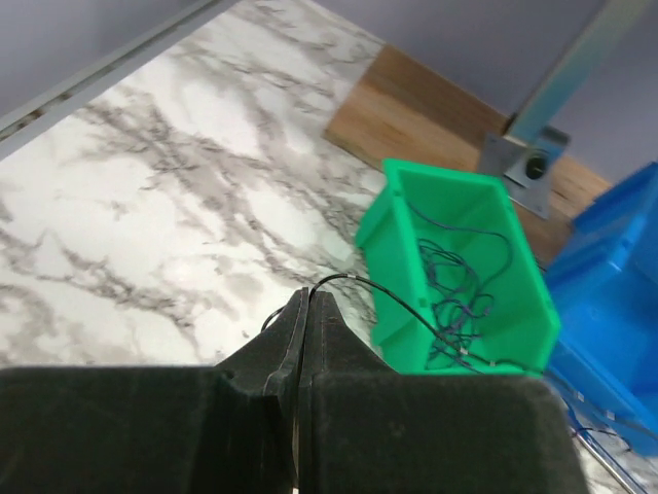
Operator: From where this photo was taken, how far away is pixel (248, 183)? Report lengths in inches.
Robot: Close to 14 inches.
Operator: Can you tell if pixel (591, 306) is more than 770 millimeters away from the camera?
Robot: no
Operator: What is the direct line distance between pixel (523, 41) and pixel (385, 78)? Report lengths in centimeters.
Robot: Close to 19 centimeters.
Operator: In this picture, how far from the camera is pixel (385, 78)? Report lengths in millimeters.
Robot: Depth: 498 millimeters.
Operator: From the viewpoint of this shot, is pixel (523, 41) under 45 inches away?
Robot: yes
